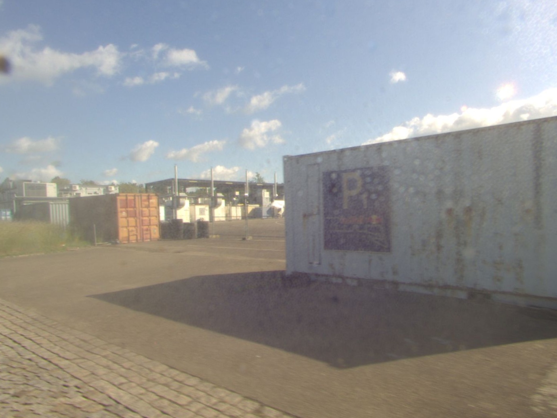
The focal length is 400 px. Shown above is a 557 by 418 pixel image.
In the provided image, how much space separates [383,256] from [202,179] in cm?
6419

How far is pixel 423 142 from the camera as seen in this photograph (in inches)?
254

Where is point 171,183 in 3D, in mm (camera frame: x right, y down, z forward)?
(-19489, -4378, 74106)

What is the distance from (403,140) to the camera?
6.71 metres

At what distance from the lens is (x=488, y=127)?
5.75 meters

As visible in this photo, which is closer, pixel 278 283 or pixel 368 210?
pixel 368 210

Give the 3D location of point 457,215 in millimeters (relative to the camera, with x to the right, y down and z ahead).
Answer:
(2807, 98, 6067)

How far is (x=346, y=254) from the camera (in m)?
7.56

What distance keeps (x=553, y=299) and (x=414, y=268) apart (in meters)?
2.04

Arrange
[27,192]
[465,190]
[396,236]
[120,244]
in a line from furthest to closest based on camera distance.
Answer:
[27,192] > [120,244] > [396,236] > [465,190]

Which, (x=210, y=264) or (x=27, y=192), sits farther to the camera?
(x=27, y=192)

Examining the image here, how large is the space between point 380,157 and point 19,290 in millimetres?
7712

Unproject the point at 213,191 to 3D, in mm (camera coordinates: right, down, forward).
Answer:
(-11284, -2960, 70066)

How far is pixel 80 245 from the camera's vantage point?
19.8 metres

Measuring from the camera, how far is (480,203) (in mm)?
5875

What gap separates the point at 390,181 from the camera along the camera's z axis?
22.6 ft

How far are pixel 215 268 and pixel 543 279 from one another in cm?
758

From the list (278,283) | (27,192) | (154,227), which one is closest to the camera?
(278,283)

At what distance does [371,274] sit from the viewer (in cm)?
717

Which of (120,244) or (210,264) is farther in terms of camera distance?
(120,244)

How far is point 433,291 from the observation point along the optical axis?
640 cm

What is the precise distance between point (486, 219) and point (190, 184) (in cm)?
7399

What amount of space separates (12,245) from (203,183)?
55.8 meters
